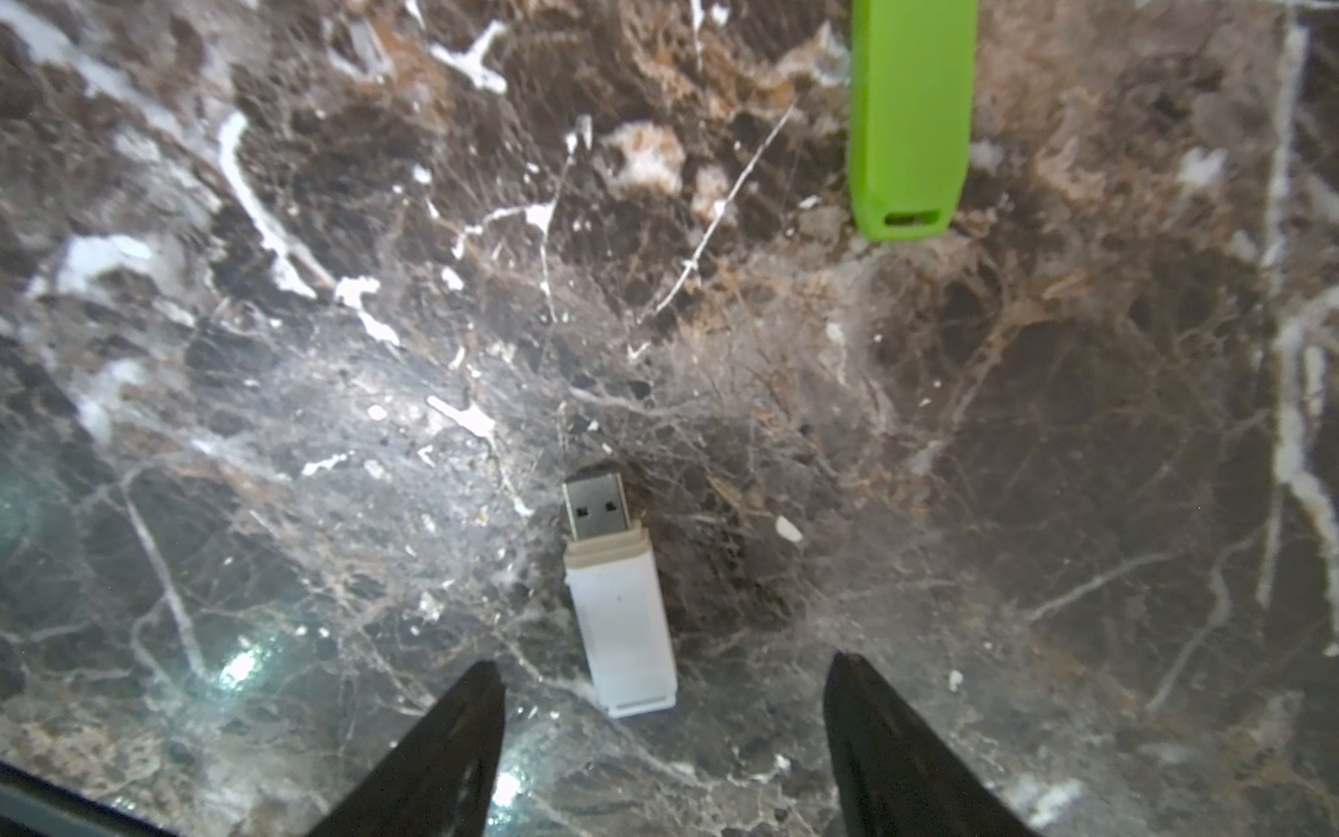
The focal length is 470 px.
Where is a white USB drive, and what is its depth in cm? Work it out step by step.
Location: (619, 616)
Opposite edges: (590, 470), (638, 713)
Span in the image = √((638 − 590)² + (713 − 470)²) = 248 px
True span ≈ 5.4 cm
Depth = focal length × true span / span in the image = 470 × 5.4 / 248 = 10.2 cm
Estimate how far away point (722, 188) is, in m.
0.091
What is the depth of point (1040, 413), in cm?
10.1
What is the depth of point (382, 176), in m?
0.089
